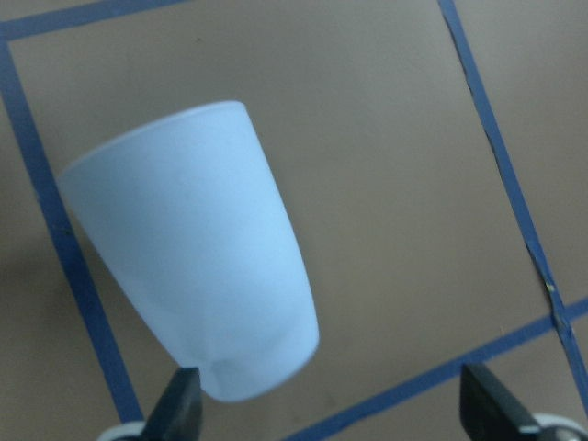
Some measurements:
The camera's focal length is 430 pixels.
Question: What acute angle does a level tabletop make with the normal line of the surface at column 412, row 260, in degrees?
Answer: 90°

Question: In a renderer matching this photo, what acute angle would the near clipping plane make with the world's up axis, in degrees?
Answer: 76°

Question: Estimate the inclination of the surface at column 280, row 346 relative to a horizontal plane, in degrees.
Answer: 30°

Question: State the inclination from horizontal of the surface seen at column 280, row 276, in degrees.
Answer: 37°

